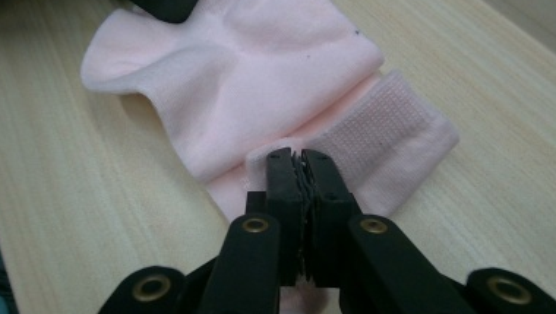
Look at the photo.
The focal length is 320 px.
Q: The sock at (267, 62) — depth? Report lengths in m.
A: 0.114
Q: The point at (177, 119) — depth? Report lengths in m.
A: 0.097
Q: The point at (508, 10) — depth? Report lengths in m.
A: 0.141
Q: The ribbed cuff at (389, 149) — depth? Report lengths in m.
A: 0.091
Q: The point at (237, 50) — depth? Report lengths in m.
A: 0.113
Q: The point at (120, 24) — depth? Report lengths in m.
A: 0.125
